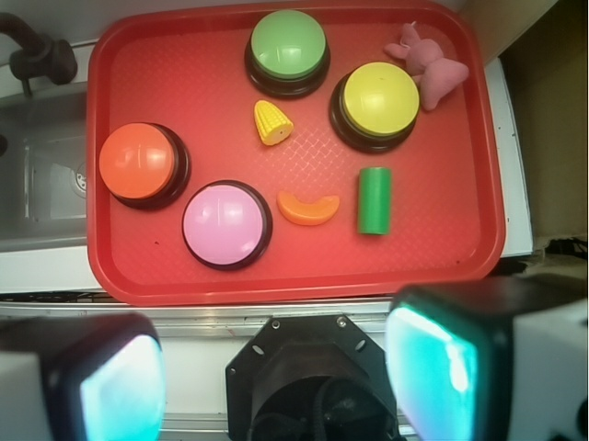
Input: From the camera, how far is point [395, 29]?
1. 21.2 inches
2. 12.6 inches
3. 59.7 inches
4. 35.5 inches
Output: 2
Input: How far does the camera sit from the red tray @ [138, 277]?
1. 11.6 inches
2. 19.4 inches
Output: 1
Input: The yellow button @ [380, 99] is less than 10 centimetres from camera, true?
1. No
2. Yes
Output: 1
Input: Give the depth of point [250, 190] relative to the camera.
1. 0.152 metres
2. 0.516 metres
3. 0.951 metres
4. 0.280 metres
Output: 4
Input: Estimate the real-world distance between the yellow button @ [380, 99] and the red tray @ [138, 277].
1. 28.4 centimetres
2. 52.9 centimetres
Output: 1
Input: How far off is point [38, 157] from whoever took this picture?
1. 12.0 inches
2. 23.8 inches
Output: 1
